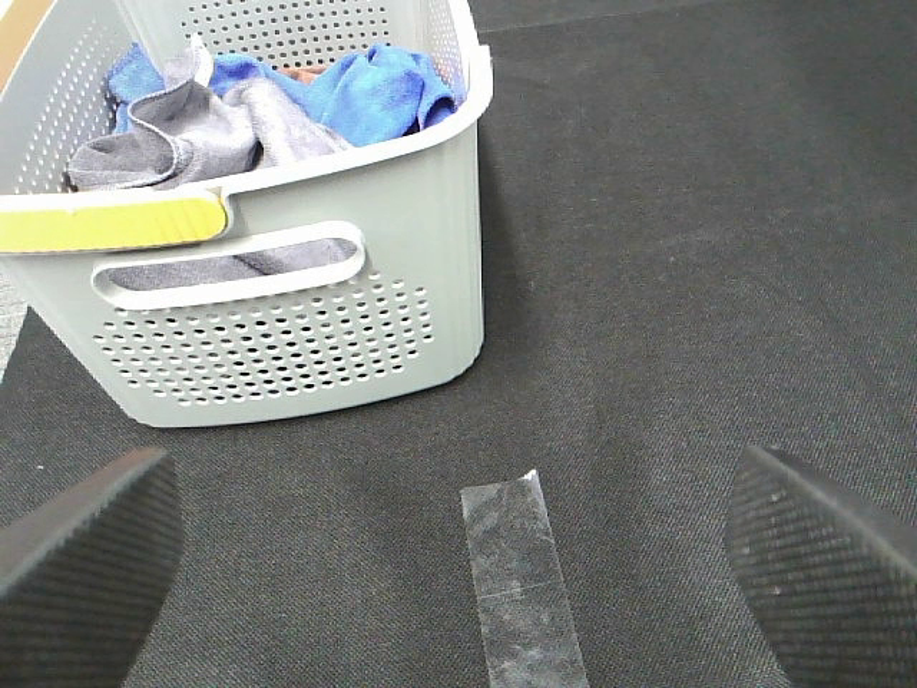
Need to align with the bright blue cloth located at 366,89: what's my horizontal and vertical correction (mm)?
left by 58, up by 42
How far would the fingers have to move in a straight line to touch the grey towel located at 202,121 (mm)? Just the number.
429
For the next grasp on the perforated grey basket located at 288,346, shift left or shift right?
left
Question for the scene: gripper goes 200 mm ahead in its facing direction — is the bright blue cloth located at 366,89 still beyond it? Yes or no?
yes
How much more forward travel do the fingers need to be level with the perforated grey basket located at 288,346 (mm)? Just the number.
240
